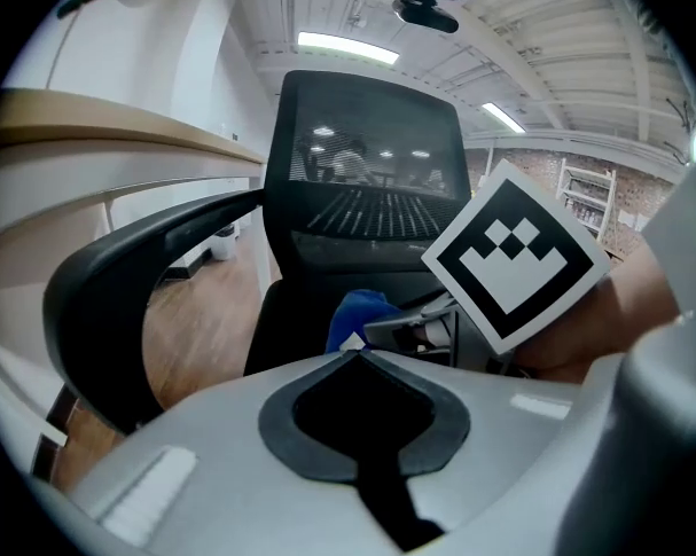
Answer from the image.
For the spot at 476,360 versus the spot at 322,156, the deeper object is the spot at 322,156.
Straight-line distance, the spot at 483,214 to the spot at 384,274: 41.5cm.
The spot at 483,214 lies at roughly 6.2cm from the camera.
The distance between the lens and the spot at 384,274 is 47.4cm.
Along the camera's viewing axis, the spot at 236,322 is 85.2cm out.
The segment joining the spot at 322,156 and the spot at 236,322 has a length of 92.2cm.
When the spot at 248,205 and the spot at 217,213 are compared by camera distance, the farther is the spot at 248,205.
